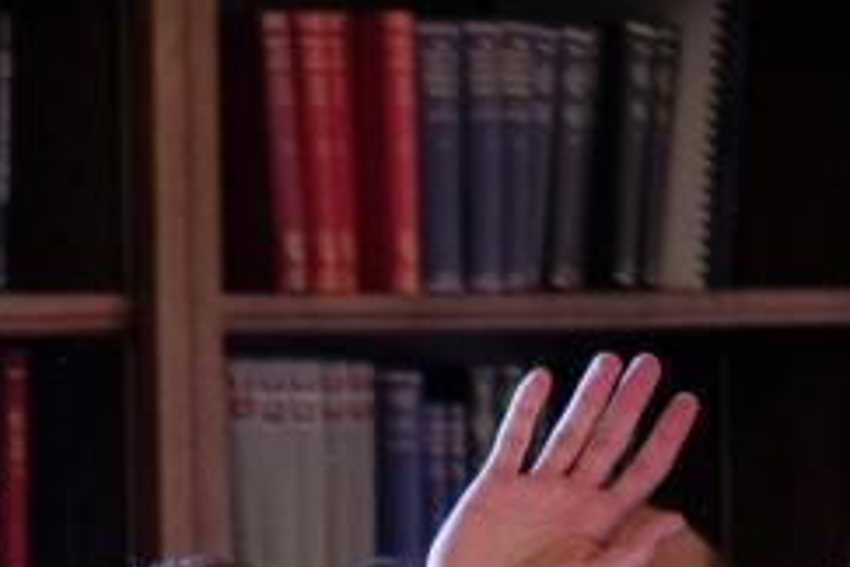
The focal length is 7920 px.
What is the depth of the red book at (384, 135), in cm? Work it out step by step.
Opposite edges: (384, 10), (392, 293)
Physical span: about 32.3 cm
Span in the image = sqrt((392 - 384)^2 + (293 - 10)^2) = 283 px
Depth = focal length * physical span / span in the image = 7920 * 32.3 / 283 = 903.9 cm
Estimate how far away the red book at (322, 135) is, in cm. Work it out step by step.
Opposite edges: (320, 10), (336, 293)
Physical span: about 32.2 cm
Span in the image = sqrt((336 - 320)^2 + (293 - 10)^2) = 283 px
Depth = focal length * physical span / span in the image = 7920 * 32.2 / 283 = 901.1 cm
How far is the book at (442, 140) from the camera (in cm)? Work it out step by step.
Opposite edges: (439, 20), (439, 291)
Physical span: about 31.1 cm
Span in the image = 291 - 20 = 271 px
Depth = focal length * physical span / span in the image = 7920 * 31.1 / 271 = 908.9 cm
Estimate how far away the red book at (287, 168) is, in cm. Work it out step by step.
Opposite edges: (275, 10), (293, 291)
Physical span: about 31.9 cm
Span in the image = sqrt((293 - 275)^2 + (291 - 10)^2) = 282 px
Depth = focal length * physical span / span in the image = 7920 * 31.9 / 282 = 895.9 cm
